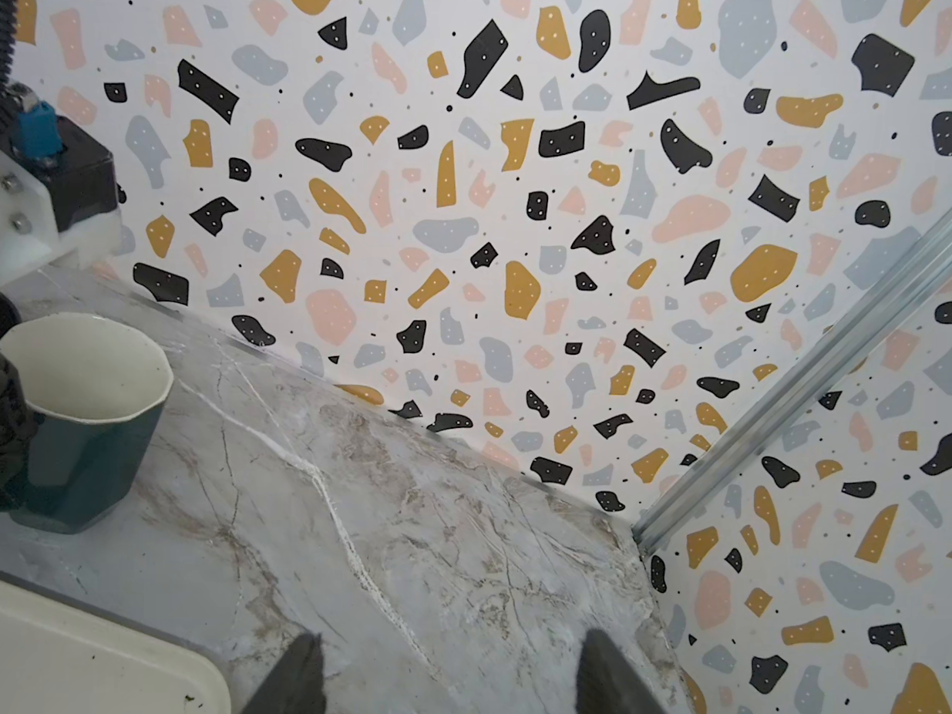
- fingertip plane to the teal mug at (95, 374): 22.9 cm
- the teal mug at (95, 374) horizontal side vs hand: left
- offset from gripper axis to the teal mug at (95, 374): 22.0 cm left and 6.6 cm down
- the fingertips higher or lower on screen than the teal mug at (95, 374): lower
